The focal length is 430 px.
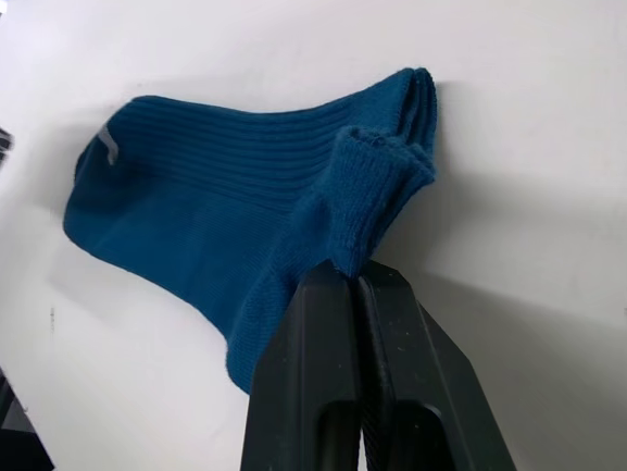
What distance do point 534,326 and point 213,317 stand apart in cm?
9.7

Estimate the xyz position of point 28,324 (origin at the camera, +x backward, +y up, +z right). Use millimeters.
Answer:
(-247, -52, -166)

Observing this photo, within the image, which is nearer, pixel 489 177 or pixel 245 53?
pixel 489 177

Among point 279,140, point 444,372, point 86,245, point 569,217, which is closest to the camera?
point 444,372

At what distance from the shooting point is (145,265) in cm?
17.6

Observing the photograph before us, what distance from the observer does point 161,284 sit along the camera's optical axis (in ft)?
0.554

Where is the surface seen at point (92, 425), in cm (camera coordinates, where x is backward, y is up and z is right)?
(-18.4, -8.2, -9.5)

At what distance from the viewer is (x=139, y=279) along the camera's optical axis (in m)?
0.199

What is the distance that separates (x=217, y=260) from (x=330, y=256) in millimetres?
76

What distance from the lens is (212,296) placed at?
147 millimetres

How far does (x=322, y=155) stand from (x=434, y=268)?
2.03 inches

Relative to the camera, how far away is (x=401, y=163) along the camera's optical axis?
82 millimetres

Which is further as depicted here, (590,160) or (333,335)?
(590,160)

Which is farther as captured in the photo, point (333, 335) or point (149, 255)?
point (149, 255)

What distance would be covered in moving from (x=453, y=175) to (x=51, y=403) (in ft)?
0.697

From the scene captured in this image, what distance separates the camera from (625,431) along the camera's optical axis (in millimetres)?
83

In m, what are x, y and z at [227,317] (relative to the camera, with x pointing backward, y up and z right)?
(-0.139, -0.026, -0.028)

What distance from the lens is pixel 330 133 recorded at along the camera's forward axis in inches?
5.34

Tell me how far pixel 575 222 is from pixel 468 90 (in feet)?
0.158

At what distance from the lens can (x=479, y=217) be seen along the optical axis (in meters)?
0.108

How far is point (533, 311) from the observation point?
9.6cm

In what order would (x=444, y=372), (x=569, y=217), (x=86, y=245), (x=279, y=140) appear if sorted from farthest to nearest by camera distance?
(x=86, y=245) > (x=279, y=140) > (x=569, y=217) > (x=444, y=372)

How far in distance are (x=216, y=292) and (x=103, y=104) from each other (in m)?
0.204
